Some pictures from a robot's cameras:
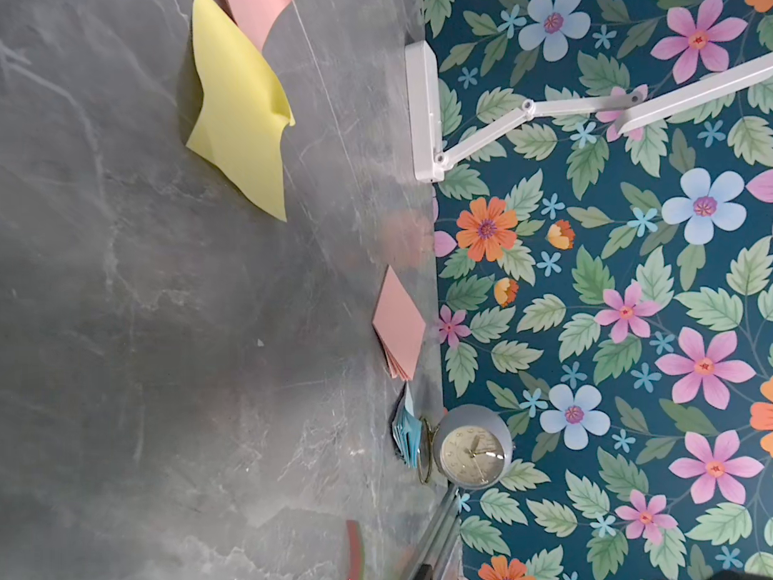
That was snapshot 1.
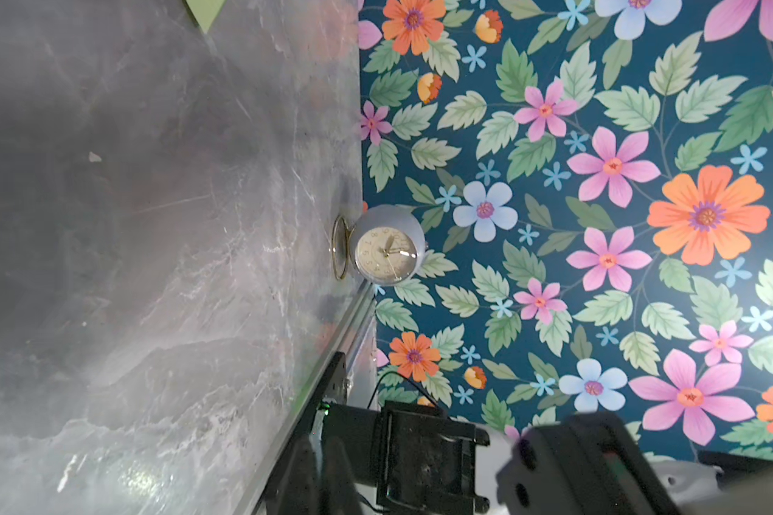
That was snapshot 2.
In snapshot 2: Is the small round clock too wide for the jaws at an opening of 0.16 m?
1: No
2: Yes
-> 1
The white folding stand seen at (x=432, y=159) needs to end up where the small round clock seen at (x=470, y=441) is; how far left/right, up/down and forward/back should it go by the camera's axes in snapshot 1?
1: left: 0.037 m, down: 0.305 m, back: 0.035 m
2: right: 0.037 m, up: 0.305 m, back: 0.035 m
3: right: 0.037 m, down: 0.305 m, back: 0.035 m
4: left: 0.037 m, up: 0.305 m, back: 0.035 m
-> 3
